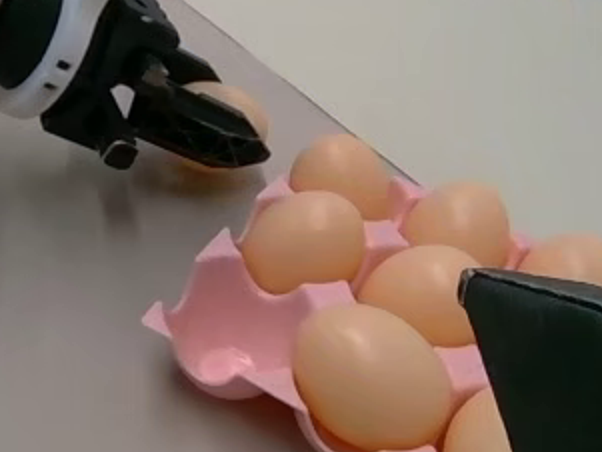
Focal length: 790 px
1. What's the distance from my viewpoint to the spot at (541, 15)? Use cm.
The camera is 65.1 centimeters from the spot at (541, 15).
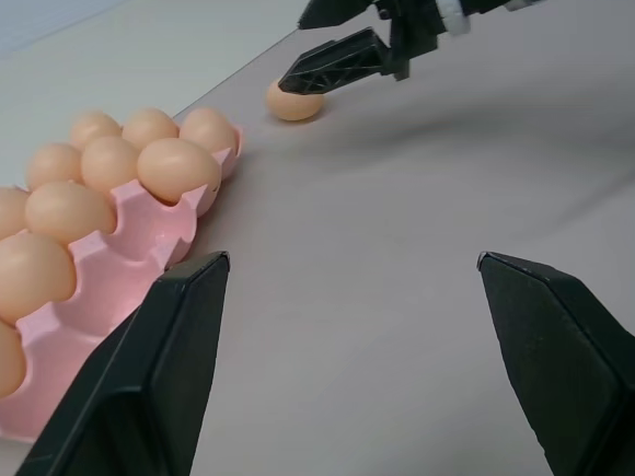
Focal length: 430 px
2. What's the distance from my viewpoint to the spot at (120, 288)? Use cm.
The camera is 21.7 centimeters from the spot at (120, 288).
